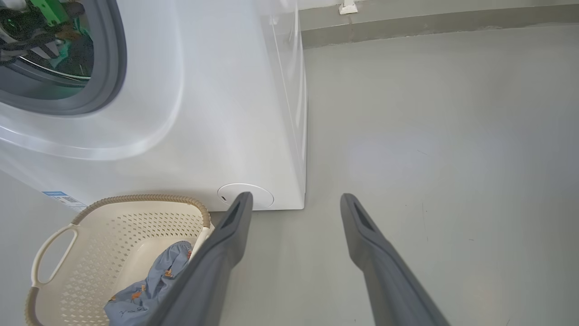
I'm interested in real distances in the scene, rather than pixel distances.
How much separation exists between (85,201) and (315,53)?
87.0cm

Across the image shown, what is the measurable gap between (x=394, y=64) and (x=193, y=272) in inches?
34.00

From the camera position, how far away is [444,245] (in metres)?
0.38

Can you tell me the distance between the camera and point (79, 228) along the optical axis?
0.38 metres

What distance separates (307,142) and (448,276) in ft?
1.29

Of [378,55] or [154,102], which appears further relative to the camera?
[378,55]

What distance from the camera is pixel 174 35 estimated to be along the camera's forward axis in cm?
19.9

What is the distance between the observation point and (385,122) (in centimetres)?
58.3

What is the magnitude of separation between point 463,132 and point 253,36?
56.1 cm

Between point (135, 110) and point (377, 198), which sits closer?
point (135, 110)

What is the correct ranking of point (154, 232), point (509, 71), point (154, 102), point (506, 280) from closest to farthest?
point (154, 102) → point (506, 280) → point (154, 232) → point (509, 71)

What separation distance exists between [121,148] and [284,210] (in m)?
0.31

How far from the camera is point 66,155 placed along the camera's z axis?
0.34 m

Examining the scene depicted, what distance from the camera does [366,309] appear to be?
344 mm

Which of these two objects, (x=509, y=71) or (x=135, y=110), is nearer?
(x=135, y=110)

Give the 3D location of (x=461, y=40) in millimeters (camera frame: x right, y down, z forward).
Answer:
(624, -446, 772)

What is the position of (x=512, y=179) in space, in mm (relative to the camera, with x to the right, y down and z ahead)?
(449, 33, 425)

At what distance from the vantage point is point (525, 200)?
0.40m

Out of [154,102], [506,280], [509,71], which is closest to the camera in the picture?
[154,102]

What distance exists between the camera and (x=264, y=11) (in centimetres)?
18.7

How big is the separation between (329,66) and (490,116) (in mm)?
501

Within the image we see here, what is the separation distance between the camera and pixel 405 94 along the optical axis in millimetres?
641

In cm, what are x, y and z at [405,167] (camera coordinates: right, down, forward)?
(25.9, 1.0, 48.9)
